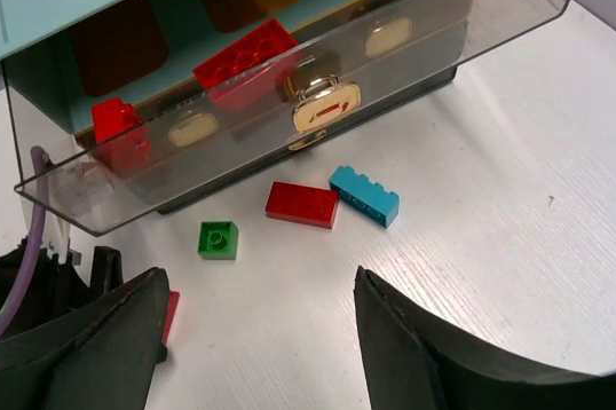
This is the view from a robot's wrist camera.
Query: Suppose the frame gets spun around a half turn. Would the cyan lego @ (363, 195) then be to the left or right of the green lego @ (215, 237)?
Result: Left.
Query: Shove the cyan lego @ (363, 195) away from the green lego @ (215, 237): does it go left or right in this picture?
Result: Right.
